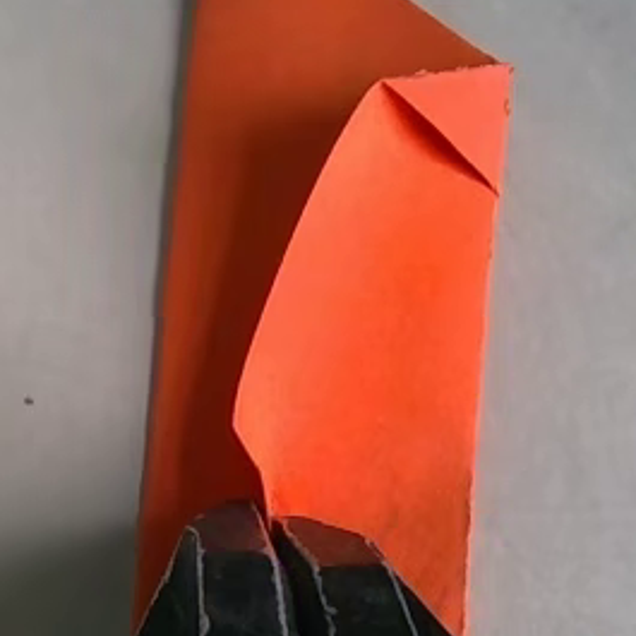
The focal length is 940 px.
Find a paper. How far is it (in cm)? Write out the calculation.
Location: (342, 142)
Edges: (172, 236), (485, 264)
Span in pixels = sqrt((485 - 172)**2 + (264 - 236)**2) = 314 px
Actual span ~ 4.1 cm
Distance from the camera = focal length * actual span / span in pixels = 940 * 4.1 / 314 = 12.3 cm
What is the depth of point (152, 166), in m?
0.122
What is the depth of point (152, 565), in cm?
10.3
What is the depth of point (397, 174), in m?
0.125
